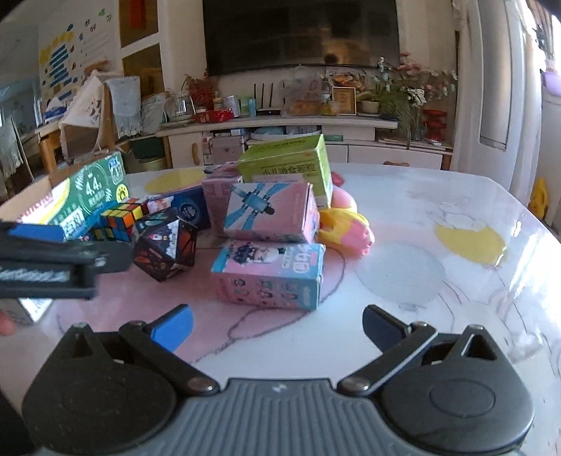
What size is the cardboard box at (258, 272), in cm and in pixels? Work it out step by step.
Real span ≈ 8.5 cm
Edges: (212, 269), (322, 277)
Span in pixels = √((322 - 212)² + (277 - 269)²) = 110 px
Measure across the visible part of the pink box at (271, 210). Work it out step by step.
Real span ≈ 5.2 cm
Edges: (271, 183), (271, 241)
Span in pixels = 241 - 183 = 58 px
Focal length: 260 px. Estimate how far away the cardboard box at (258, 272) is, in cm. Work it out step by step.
Depth = focal length · real span / span in pixels = 260 · 8.5 / 110 = 20.1 cm
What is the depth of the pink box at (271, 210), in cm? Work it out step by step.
Depth = focal length · real span / span in pixels = 260 · 5.2 / 58 = 23.3 cm
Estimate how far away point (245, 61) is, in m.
1.241
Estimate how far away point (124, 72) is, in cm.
135.6
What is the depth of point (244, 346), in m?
0.171
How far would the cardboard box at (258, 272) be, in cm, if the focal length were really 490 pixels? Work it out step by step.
Depth = focal length · real span / span in pixels = 490 · 8.5 / 110 = 37.9 cm
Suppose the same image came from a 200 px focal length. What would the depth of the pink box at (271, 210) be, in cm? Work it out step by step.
Depth = focal length · real span / span in pixels = 200 · 5.2 / 58 = 17.9 cm
